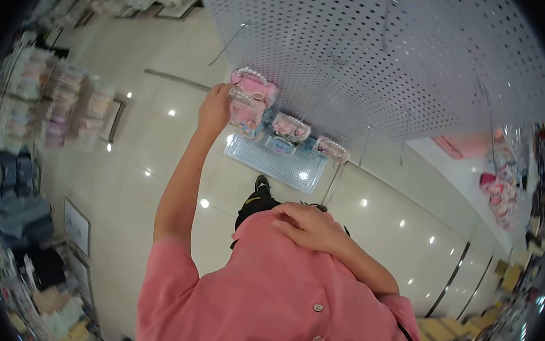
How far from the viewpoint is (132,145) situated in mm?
1563

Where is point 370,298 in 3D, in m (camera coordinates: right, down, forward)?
(0.156, 0.198, 0.230)

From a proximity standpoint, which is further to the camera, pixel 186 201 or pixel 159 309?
pixel 186 201

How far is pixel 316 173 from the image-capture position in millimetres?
1189

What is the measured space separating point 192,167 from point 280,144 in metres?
0.641

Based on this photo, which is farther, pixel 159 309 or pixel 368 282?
pixel 368 282

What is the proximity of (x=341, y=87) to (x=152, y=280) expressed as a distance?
528 mm

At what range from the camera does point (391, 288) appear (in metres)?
0.297

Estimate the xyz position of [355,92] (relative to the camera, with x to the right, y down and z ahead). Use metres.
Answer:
(0.197, -0.187, 0.410)

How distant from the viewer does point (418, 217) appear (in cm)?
162.2

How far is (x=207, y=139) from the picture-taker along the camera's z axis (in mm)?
395

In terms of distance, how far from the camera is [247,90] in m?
0.560

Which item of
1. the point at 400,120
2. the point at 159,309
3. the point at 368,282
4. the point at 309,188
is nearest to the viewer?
the point at 159,309

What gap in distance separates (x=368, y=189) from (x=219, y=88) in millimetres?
1391

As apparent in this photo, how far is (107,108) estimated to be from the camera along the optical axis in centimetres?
103.4

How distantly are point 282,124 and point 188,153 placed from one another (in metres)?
0.469

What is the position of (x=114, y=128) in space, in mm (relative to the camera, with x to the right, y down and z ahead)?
(-1512, -429, 1387)

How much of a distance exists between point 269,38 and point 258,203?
0.540 metres

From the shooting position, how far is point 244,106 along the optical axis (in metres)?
0.552

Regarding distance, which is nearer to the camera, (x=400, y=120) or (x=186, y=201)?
(x=186, y=201)

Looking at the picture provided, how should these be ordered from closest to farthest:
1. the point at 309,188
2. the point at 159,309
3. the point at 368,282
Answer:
the point at 159,309 → the point at 368,282 → the point at 309,188

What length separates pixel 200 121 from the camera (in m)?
0.413

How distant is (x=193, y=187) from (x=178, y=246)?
137 millimetres
